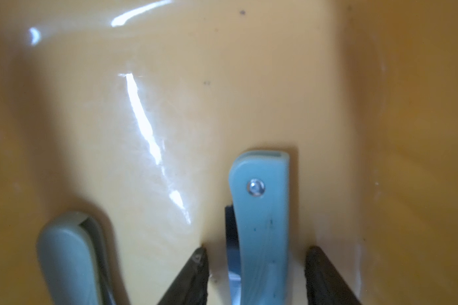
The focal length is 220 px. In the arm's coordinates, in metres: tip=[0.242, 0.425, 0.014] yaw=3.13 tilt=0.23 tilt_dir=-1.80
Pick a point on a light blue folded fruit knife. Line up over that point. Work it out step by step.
Light blue folded fruit knife: pixel (261, 230)
Where the gripper would land: (253, 261)
Offset right in the picture ≈ 0.002 m
Offset up in the picture ≈ 0.021 m
Picture right, in the arm's axes = (cos(yaw), sin(yaw)) = (cos(3.13), sin(3.13)) = (-1.000, 0.012)
Picture up, in the arm's axes = (-sin(yaw), cos(yaw)) = (-0.012, -1.000)
Move = offset right × picture right + offset up × picture up = 0.002 × (-1.000, 0.012) + 0.021 × (-0.012, -1.000) = (-0.002, -0.021) m
Goal = tip + move = (0.242, 0.425) + (-0.002, -0.021) = (0.240, 0.404) m
Distance to move = √((-0.002)² + (-0.021)²) = 0.021 m
Lined up to begin with (within 0.02 m)? 0.021 ≥ 0.02, so no
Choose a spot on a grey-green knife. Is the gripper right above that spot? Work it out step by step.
Grey-green knife: pixel (67, 274)
Where the gripper would land: (253, 261)
Offset right in the picture ≈ -0.075 m
Offset up in the picture ≈ -0.001 m
Picture right, in the arm's axes = (cos(yaw), sin(yaw)) = (cos(3.13), sin(3.13)) = (-1.000, 0.012)
Picture up, in the arm's axes = (-sin(yaw), cos(yaw)) = (-0.012, -1.000)
Move = offset right × picture right + offset up × picture up = -0.075 × (-1.000, 0.012) + (-0.001) × (-0.012, -1.000) = (0.075, 0.000) m
Goal = tip + move = (0.242, 0.425) + (0.075, 0.000) = (0.317, 0.425) m
Distance to move = √(0.075² + 0.000²) = 0.075 m
Lined up (within 0.02 m)? 0.075 ≥ 0.02, so no
